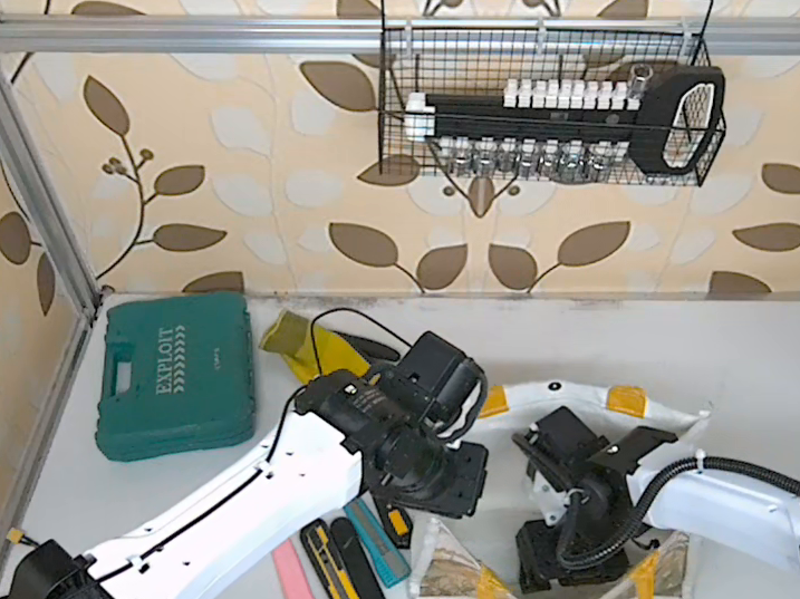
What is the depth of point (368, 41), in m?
0.911
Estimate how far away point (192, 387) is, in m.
1.063
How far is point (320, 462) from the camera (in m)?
0.541
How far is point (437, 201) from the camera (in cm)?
113.4
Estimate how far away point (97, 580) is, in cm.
45.6
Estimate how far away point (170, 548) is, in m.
0.478
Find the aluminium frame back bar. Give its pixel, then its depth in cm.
(348, 34), 93.5 cm
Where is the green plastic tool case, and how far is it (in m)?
(175, 370), 1.081 m
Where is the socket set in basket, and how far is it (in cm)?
(661, 119), 84.5 cm
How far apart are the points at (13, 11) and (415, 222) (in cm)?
54.3
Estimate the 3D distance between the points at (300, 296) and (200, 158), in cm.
25.6
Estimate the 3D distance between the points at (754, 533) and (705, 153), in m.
0.469
